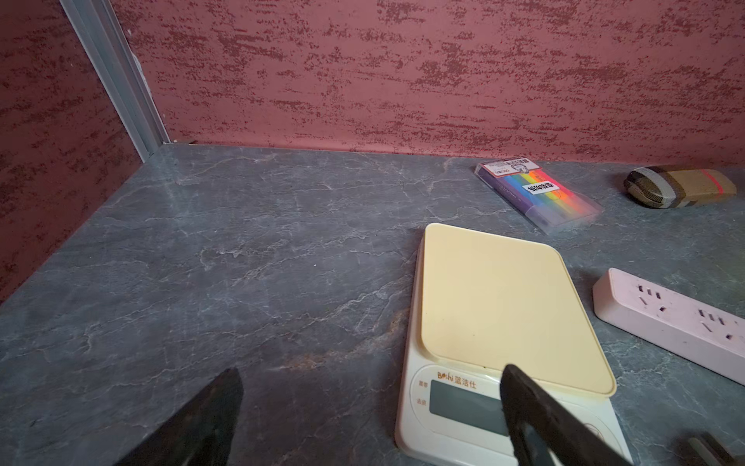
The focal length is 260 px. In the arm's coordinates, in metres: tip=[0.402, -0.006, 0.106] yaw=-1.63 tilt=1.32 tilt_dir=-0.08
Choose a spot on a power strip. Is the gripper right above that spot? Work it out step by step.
Power strip: pixel (666, 317)
Where the gripper would land: (356, 447)
Offset right in the picture ≈ 0.248 m
Offset up in the picture ≈ 0.077 m
Picture right, in the arm's axes = (cos(yaw), sin(yaw)) = (cos(-1.63), sin(-1.63)) = (-0.059, -0.998)
Picture up, in the arm's axes = (-sin(yaw), cos(yaw)) = (0.998, -0.059)
Move = offset right × picture right + offset up × picture up = 0.248 × (-0.059, -0.998) + 0.077 × (0.998, -0.059) = (0.062, -0.252) m
New position = tip + move = (0.402, -0.006) + (0.062, -0.252) = (0.464, -0.258) m
Distance to move = √(0.062² + (-0.252)²) = 0.260 m
Lined up (within 0.02 m)? 0.260 ≥ 0.02, so no
